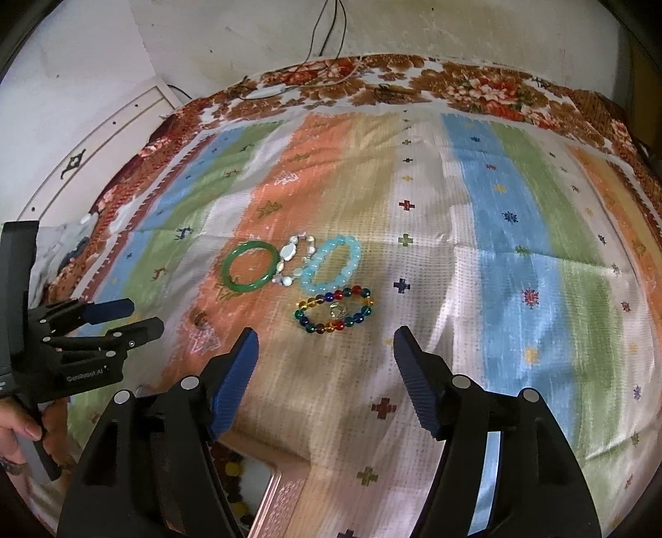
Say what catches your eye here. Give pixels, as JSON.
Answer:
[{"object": "tin tray", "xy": [285, 488]}, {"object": "multicoloured bead bracelet", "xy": [334, 309]}]

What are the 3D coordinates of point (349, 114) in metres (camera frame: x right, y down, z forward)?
(0.044, -0.355, 0.500)

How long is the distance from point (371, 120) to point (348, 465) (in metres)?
0.566

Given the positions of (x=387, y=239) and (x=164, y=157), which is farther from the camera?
(x=164, y=157)

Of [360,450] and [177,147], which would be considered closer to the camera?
[360,450]

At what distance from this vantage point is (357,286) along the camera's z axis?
0.247m

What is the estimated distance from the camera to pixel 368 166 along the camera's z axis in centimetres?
36.7

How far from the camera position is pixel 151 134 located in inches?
30.65

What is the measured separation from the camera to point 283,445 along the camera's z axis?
0.171 meters

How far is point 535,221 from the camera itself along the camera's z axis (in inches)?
9.79

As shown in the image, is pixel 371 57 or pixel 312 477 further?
pixel 371 57

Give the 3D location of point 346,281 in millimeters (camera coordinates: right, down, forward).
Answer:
(17, 10, 255)

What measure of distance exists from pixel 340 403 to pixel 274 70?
107.8cm

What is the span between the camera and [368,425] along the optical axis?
17.2 cm

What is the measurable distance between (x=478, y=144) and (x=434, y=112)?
15.4 centimetres

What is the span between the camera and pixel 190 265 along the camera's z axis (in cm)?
31.4

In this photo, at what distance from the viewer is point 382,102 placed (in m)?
0.521

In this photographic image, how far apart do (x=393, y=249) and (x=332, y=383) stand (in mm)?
149
